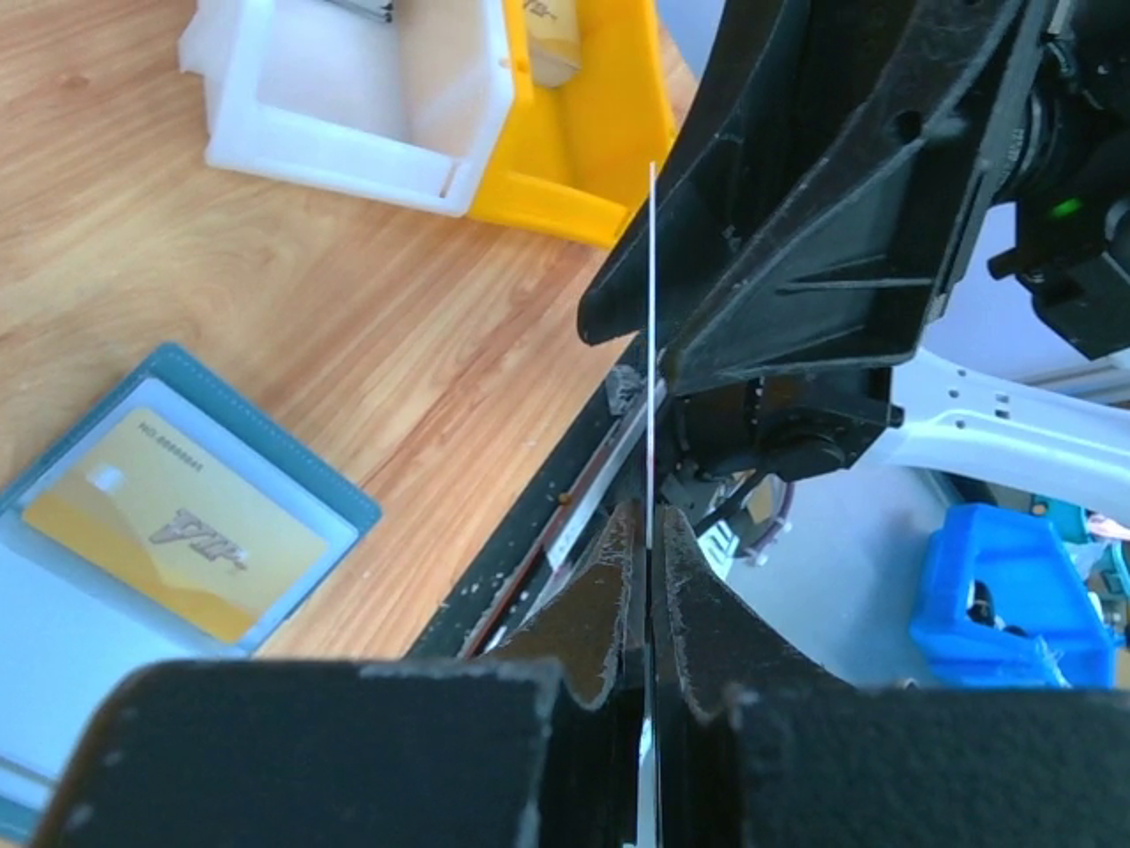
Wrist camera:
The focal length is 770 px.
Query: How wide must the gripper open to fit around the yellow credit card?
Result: 54 mm
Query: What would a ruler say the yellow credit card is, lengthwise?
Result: 84 mm
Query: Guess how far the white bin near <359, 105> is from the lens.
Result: 388 mm
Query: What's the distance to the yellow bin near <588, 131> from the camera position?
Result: 481 mm
